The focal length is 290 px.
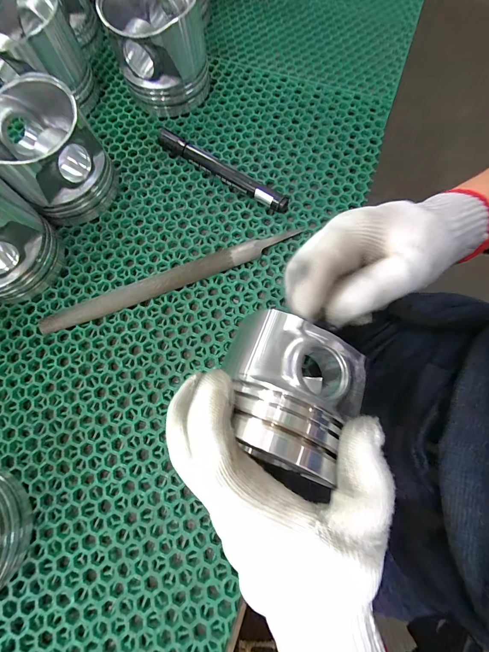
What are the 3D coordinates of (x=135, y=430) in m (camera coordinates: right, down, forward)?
(-0.085, 0.082, 0.225)

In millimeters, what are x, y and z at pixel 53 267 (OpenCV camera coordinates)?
(-175, -53, 262)

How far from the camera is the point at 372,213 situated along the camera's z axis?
6.51 inches

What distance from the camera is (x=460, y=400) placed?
22.5 cm

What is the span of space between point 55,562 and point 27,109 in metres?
0.355

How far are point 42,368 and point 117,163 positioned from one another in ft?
0.692

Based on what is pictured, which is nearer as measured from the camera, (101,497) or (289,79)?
(101,497)

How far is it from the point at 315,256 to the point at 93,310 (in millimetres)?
192

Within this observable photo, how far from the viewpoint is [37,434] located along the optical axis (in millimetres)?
225

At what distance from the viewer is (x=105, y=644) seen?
0.623ft

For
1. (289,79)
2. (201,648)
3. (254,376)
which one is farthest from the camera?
(289,79)

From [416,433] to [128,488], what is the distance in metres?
0.254

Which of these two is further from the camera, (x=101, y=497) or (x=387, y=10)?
(x=387, y=10)

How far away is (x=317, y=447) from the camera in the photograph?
0.433ft

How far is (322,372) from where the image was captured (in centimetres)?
15.7

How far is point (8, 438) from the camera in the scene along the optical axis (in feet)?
0.738

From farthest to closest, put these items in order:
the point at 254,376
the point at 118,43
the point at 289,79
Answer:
the point at 289,79 > the point at 118,43 > the point at 254,376

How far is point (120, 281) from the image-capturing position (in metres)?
0.260

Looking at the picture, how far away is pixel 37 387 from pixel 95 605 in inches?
6.31

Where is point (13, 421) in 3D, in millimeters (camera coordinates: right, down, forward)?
(-183, 76, 229)

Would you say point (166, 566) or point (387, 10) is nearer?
point (166, 566)

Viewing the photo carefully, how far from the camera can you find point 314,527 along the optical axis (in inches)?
5.26

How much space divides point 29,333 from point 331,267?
0.254 meters
